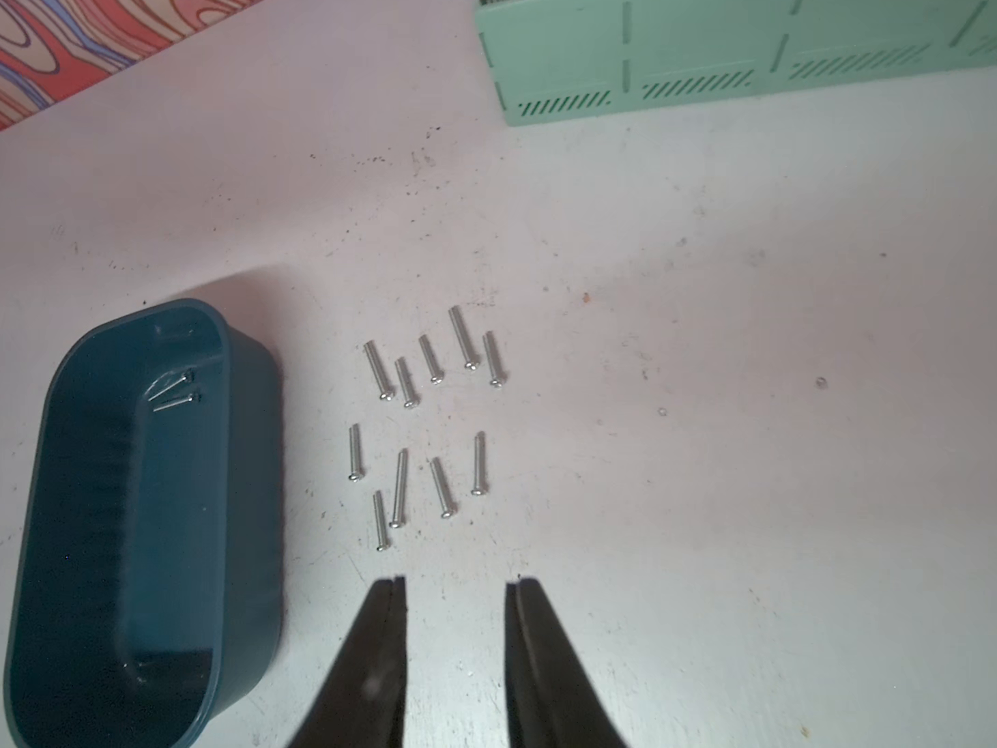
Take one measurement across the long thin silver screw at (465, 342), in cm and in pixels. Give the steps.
Physical size ~ 4.4 cm
Opposite edges: (455, 306), (473, 369)
Size in pixels = sqrt((473 - 455)**2 + (369 - 306)**2) = 66 px
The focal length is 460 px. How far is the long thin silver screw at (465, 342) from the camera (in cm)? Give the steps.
Depth = focal length * physical size / size in pixels = 460 * 4.4 / 66 = 30.7 cm
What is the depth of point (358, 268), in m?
0.351
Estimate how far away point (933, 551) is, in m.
0.212
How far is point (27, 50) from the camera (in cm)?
52.8
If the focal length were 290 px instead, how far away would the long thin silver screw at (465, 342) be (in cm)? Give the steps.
Depth = focal length * physical size / size in pixels = 290 * 4.4 / 66 = 19.3 cm
